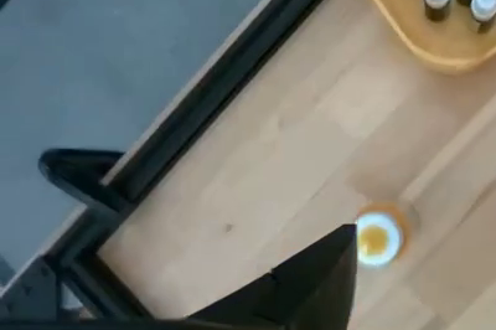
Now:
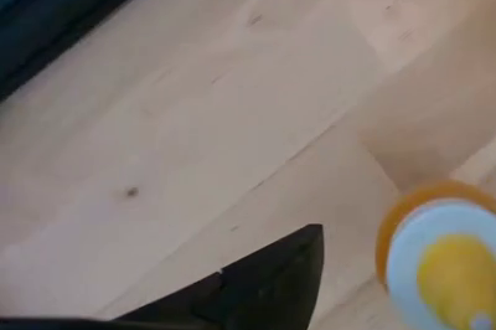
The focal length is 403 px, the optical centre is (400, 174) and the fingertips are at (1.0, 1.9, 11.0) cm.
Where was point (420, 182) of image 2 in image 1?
[384, 203]
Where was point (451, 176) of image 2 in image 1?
[400, 197]
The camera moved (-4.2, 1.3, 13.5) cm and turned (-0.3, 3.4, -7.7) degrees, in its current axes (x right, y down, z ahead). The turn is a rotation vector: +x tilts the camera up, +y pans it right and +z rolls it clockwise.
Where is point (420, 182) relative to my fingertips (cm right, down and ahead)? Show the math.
Same point in image 1: (384, 203)
Lens distortion: small
Corrected for the turn = (384, 203) rotated by (0.3, -3.4, 7.7) degrees = (356, 197)
Parallax in x = 356 - 420 = -64 px
Pixels from centre = 356 - 400 = -44 px
Depth = (focal length * move right - pixels from centre * move ahead) / parallax = (403 * (-4.2) - (-44) * 13.5) / (-64) = (-1692.6 - (-594)) / (-64) = -1098.6 / (-64) = 17.2 cm
Right of the camera = (x - centre x) * depth / focal length = (420 - 400) * 17.2 / 403 = 0.9 cm
Down from the camera = (y - centre y) * depth / focal length = (182 - 174) * 17.2 / 403 = 0.3 cm
From the fingertips = (right, down, depth) - fingertips = (0.9, 0.3, 17.2) - (1.0, 1.9, 11.0) = (-0.1, -1.6, 6.2) cm
If I closed now, would that point be between the fingertips? no
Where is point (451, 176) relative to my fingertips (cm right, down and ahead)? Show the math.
Same point in image 1: (400, 197)
Lens distortion: small
Corrected for the turn = (400, 197) rotated by (0.3, -3.4, 7.7) degrees = (373, 193)
Parallax in x = 373 - 451 = -78 px
Pixels from centre = 373 - 400 = -27 px
Depth = (focal length * move right - pixels from centre * move ahead) / parallax = (403 * (-4.2) - (-27) * 13.5) / (-78) = (-1692.6 - (-364.5)) / (-78) = -1328.1 / (-78) = 17.0 cm
Right of the camera = (x - centre x) * depth / focal length = (451 - 400) * 17.0 / 403 = 2.2 cm
Down from the camera = (y - centre y) * depth / focal length = (176 - 174) * 17.0 / 403 = 0.1 cm
From the fingertips = (right, down, depth) - fingertips = (2.2, 0.1, 17.0) - (1.0, 1.9, 11.0) = (1.2, -1.8, 6.0) cm
If I closed now, would that point be between the fingertips? no
